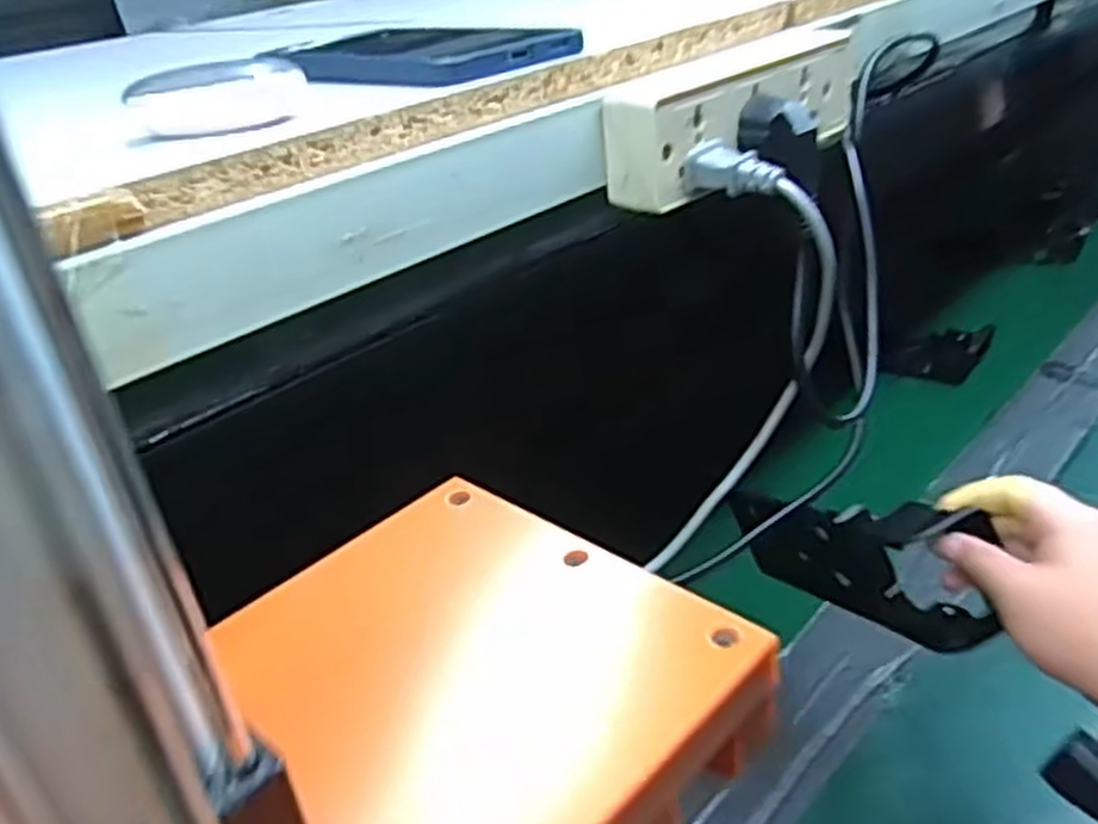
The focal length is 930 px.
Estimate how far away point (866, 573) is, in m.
0.58
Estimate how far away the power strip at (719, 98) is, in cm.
44.7
